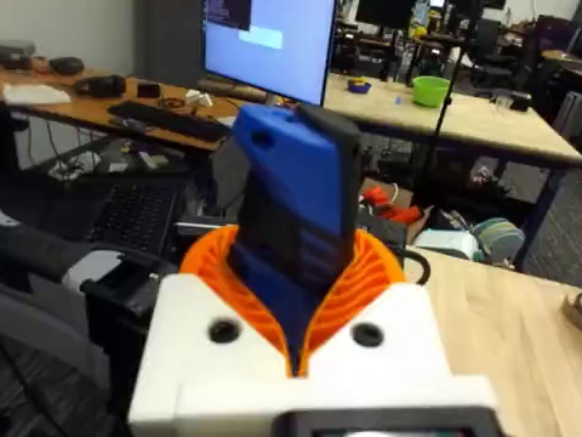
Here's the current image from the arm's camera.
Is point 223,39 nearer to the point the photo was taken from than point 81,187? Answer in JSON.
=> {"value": false}
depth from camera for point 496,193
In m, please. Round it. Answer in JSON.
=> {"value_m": 2.3}
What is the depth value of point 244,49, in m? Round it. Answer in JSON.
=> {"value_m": 1.6}
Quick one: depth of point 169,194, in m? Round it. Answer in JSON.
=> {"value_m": 0.9}
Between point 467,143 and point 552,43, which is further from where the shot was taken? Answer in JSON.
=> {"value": "point 552,43"}
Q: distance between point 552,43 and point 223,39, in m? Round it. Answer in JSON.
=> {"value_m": 5.9}
